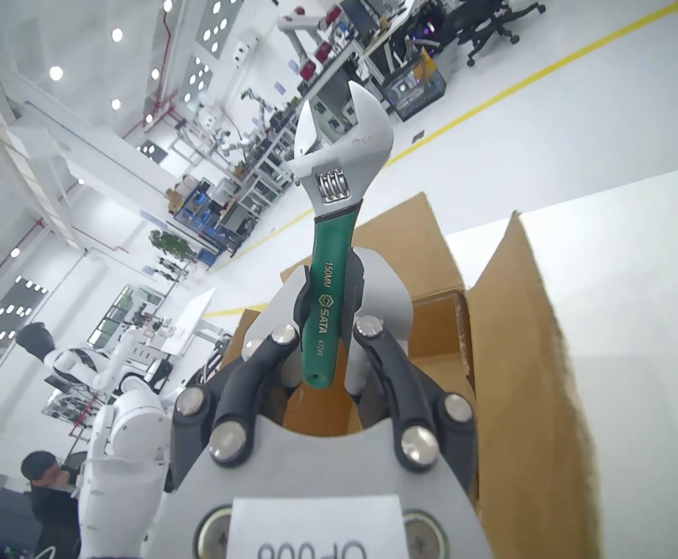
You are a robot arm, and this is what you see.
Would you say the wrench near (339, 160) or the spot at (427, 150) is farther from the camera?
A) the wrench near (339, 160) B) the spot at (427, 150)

B

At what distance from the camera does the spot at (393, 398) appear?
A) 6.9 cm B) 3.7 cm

A

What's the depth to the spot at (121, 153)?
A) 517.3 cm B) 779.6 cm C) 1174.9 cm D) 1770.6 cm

A

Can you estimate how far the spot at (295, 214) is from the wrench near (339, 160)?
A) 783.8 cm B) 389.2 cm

B

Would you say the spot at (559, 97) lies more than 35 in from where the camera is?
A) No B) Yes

B

